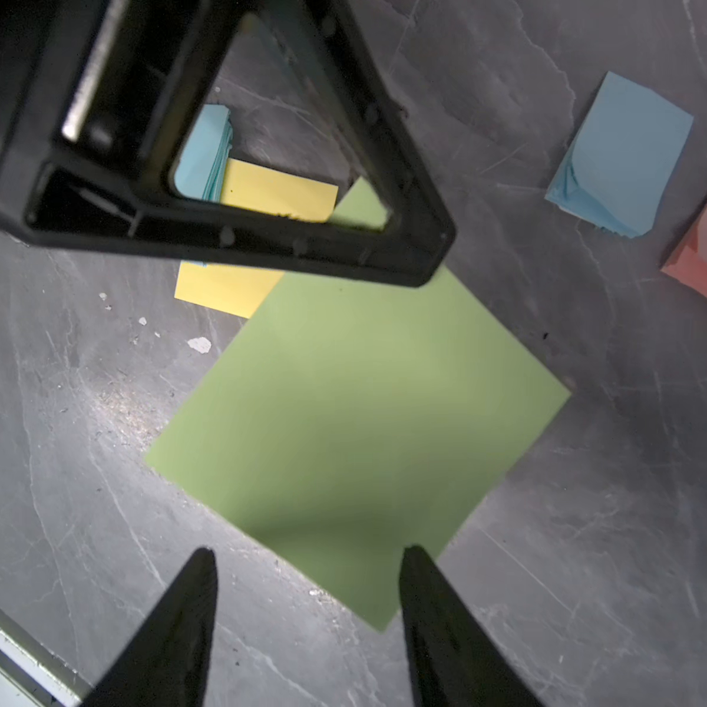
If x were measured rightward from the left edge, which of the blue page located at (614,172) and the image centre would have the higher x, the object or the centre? the object
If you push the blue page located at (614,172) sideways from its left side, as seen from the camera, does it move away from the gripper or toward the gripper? away from the gripper
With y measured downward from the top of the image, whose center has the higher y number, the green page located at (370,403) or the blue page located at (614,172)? the green page
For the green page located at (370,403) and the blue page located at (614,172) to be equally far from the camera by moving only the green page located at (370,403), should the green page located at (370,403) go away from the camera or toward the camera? away from the camera
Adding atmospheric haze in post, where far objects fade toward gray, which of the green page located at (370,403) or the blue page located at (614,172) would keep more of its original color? the green page
